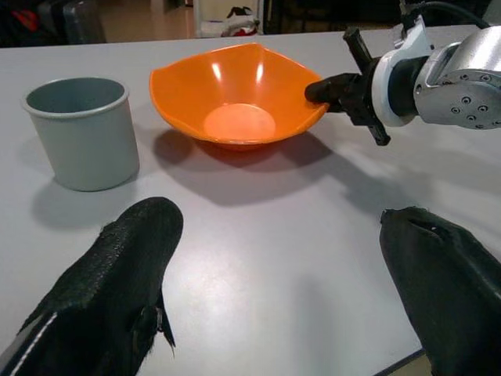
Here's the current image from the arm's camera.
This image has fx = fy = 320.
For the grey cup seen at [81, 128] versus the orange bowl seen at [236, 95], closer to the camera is the grey cup.
